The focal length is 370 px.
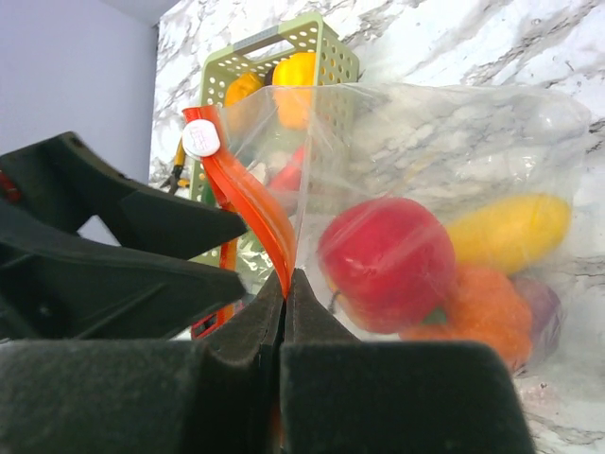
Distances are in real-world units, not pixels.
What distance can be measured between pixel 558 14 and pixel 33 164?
1.311 feet

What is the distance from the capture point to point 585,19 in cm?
29.4

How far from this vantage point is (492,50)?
1.111 ft

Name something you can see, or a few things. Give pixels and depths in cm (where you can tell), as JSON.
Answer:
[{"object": "red apple", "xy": [386, 260]}, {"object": "white slider", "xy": [201, 140], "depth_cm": 14.2}, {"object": "orange-red zipper", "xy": [248, 203], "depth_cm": 13.0}]

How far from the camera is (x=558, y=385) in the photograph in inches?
11.30

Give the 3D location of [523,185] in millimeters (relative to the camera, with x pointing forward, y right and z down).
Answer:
(315, 187, -37)

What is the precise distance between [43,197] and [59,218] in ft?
0.042

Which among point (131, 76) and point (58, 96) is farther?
point (131, 76)

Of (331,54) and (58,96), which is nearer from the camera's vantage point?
(331,54)

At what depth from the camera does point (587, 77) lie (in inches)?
11.41

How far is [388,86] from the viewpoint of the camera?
406mm

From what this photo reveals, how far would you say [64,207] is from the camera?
0.672ft

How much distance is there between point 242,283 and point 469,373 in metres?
0.148

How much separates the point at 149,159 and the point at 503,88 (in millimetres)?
716

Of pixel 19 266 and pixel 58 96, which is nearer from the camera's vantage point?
pixel 19 266

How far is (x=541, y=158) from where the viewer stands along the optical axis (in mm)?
308

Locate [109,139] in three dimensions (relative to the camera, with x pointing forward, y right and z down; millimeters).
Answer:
(756, -402, -184)

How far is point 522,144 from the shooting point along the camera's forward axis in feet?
1.045
